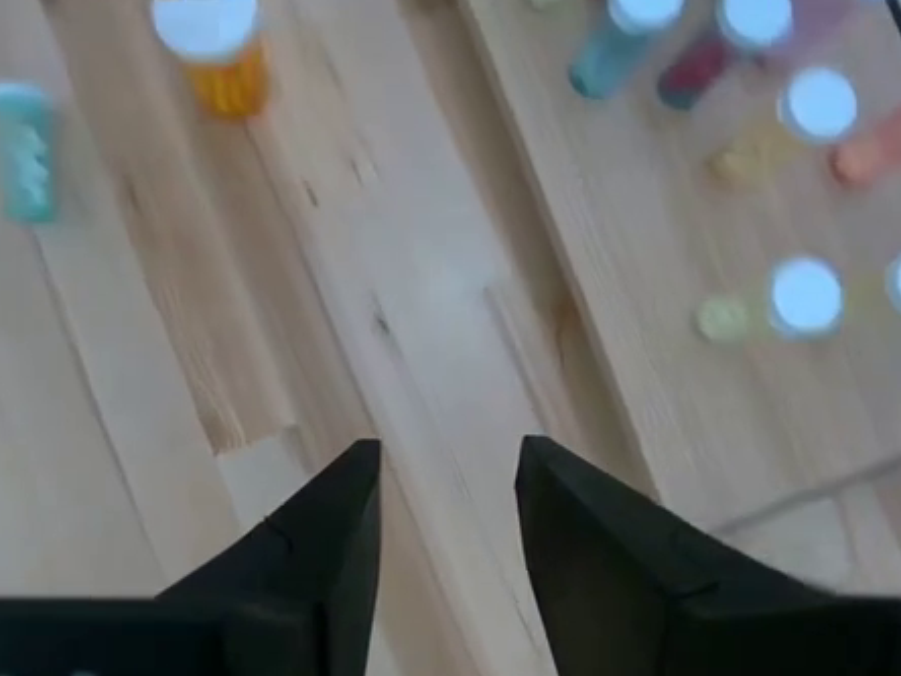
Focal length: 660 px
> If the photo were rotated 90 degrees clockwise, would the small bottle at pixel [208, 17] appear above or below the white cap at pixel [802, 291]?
above
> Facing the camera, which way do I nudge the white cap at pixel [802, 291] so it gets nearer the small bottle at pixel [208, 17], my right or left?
right
